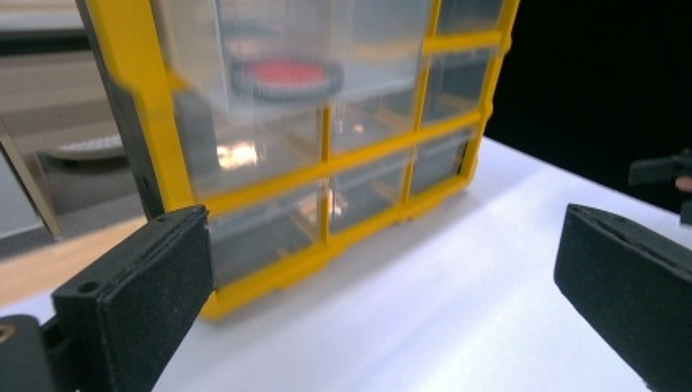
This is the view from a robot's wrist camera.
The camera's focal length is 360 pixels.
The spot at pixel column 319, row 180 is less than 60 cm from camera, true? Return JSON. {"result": true}
